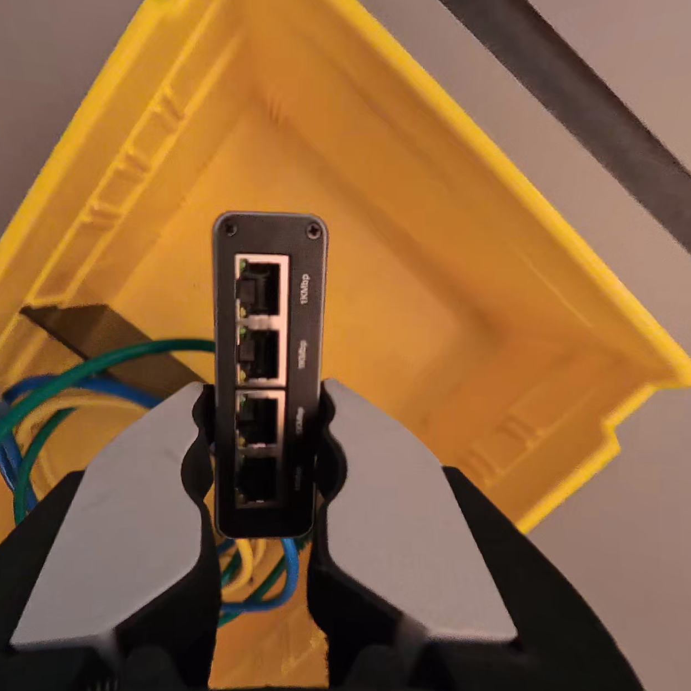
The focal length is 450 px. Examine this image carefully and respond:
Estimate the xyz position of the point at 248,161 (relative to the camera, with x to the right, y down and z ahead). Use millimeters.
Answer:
(-54, -90, 240)

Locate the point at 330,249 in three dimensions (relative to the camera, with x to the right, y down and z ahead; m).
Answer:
(-0.012, -0.048, 0.252)

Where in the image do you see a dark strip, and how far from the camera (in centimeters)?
(574, 93), 26.3 centimeters

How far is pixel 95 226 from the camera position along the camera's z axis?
174mm

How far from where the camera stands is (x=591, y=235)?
27.5 cm

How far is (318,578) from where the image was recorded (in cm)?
7.1

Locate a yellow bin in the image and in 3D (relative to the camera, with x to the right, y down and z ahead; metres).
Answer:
(459, 249), at (0.046, -0.039, 0.222)

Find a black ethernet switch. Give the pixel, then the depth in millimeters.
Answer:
[268, 319], 114 millimeters

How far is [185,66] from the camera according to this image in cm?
16.5

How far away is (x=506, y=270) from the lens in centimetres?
20.4

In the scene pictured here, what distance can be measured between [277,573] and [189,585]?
0.626ft

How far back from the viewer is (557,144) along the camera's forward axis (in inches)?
10.44

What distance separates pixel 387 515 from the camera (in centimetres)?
8.1

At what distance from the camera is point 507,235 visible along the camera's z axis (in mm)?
183
